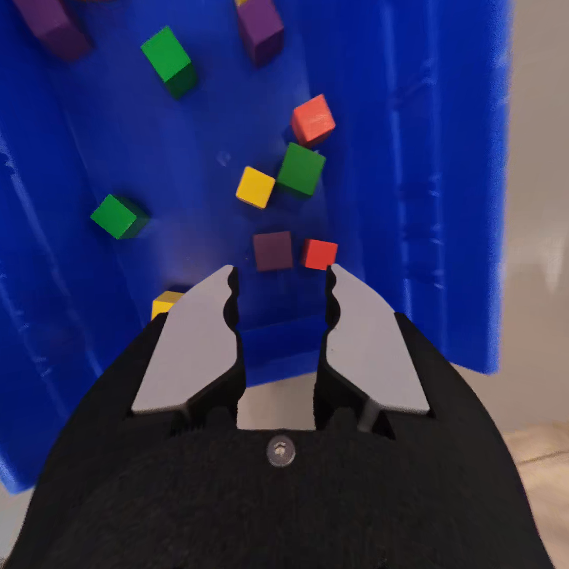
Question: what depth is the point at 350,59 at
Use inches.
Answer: 6.0 in, roughly.

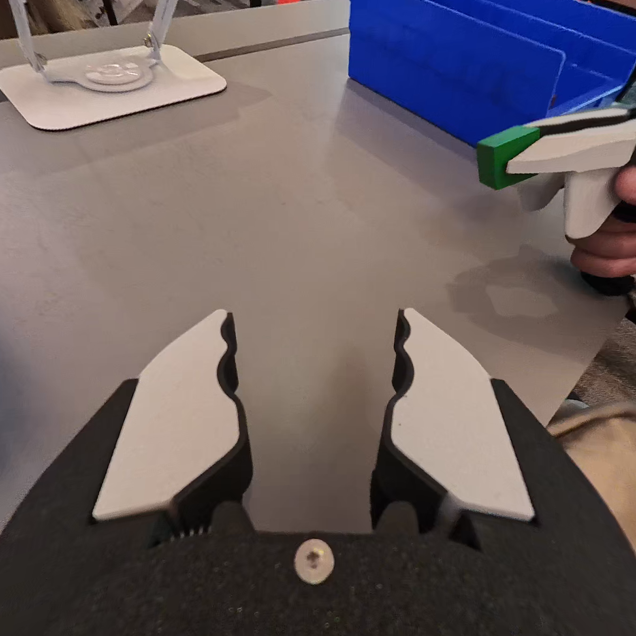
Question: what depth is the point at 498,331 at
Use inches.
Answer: 9.4 in, roughly.

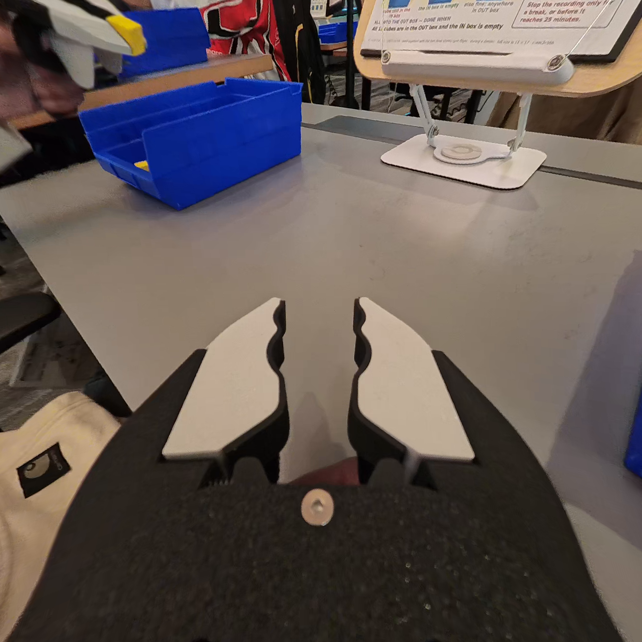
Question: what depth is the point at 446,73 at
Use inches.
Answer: 12.6 in, roughly.

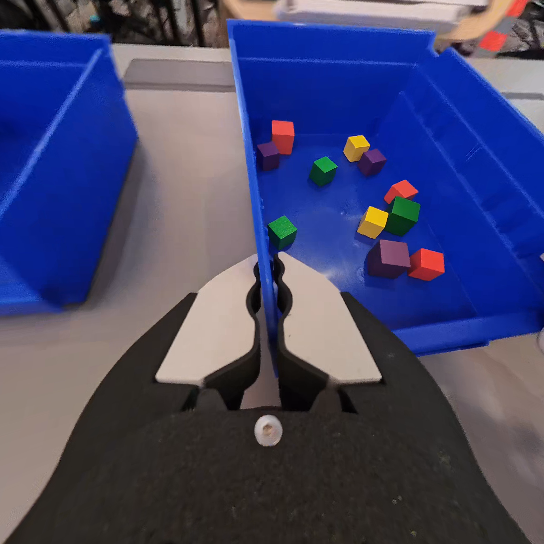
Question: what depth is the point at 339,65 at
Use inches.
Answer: 9.3 in, roughly.

